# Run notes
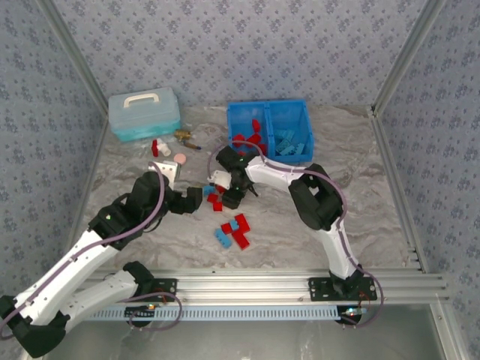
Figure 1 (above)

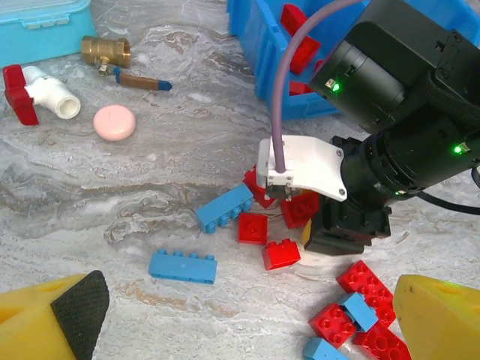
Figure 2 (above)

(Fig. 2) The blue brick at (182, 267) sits 11.1 inches from the camera.
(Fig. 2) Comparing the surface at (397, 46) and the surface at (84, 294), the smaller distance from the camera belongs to the surface at (84, 294).
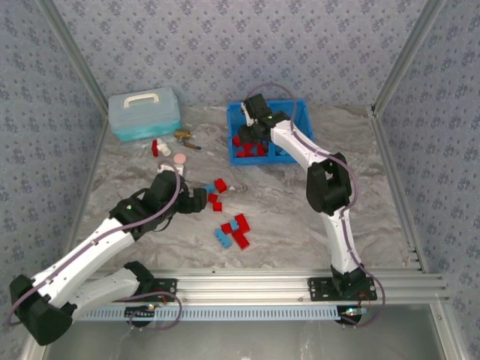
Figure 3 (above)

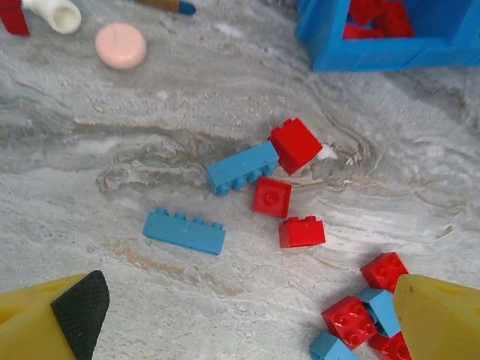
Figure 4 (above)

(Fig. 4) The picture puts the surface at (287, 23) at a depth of 13.9 inches.
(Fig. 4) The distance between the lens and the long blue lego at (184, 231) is 9.2 inches.
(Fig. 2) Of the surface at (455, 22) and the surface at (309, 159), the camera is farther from the surface at (455, 22).
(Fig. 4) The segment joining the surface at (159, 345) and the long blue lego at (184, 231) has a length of 3.7 inches.
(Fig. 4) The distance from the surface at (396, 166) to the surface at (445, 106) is 4.6 inches.
